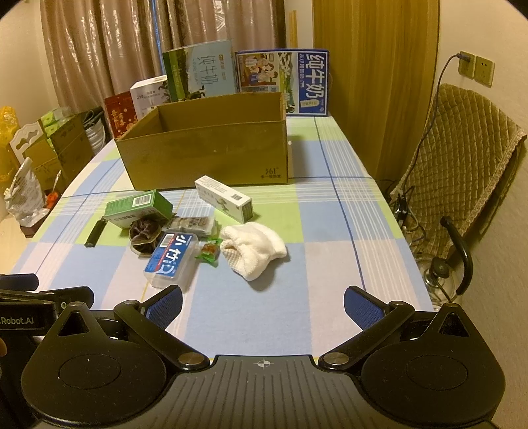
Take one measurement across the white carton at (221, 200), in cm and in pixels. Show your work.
Physical span ≈ 4.3 cm
Opposite edges: (217, 209), (230, 187)
Span in the image = sqrt((230 - 217)^2 + (209 - 187)^2) = 26 px
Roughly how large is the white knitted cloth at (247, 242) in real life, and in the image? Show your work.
Physical span ≈ 6.5 cm
Opposite edges: (235, 225), (266, 266)
Span in the image = sqrt((266 - 235)^2 + (266 - 225)^2) = 51 px
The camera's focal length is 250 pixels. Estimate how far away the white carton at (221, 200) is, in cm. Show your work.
Distance = focal length * physical span / span in the image = 250 * 4.3 / 26 = 41.3 cm
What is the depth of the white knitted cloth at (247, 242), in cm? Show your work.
Distance = focal length * physical span / span in the image = 250 * 6.5 / 51 = 31.9 cm
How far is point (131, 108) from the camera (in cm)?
66.1
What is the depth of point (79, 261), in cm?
35.1
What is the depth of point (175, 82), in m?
0.606
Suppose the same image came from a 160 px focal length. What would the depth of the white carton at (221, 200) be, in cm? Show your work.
Distance = focal length * physical span / span in the image = 160 * 4.3 / 26 = 26.5 cm
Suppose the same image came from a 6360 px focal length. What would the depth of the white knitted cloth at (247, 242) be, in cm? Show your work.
Distance = focal length * physical span / span in the image = 6360 * 6.5 / 51 = 810.6 cm
